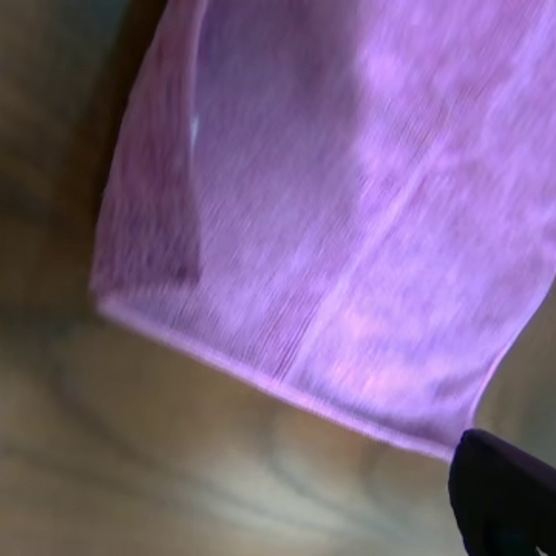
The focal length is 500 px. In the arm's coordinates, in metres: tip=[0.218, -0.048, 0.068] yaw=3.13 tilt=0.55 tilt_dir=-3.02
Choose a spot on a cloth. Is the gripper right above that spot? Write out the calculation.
Cloth: pixel (385, 152)
Spot straight below the gripper: (73, 296)
Offset right in the picture ~ 0.128 m
Offset up in the picture ~ 0.039 m
Picture right, in the arm's axes = (cos(yaw), sin(yaw)) = (cos(3.13), sin(3.13)) = (-1.000, 0.012)
Picture up, in the arm's axes = (-sin(yaw), cos(yaw)) = (-0.012, -1.000)
Move = offset right * picture right + offset up * picture up = 0.128 * (-1.000, 0.012) + 0.039 * (-0.012, -1.000) = (-0.128, -0.037) m
Target = tip + move = (0.218, -0.048) + (-0.128, -0.037) = (0.090, -0.085) m
Distance to move = sqrt((-0.128)**2 + (-0.037)**2) = 0.133 m
Lined up (within 0.02 m)? 0.133 >= 0.02, so no
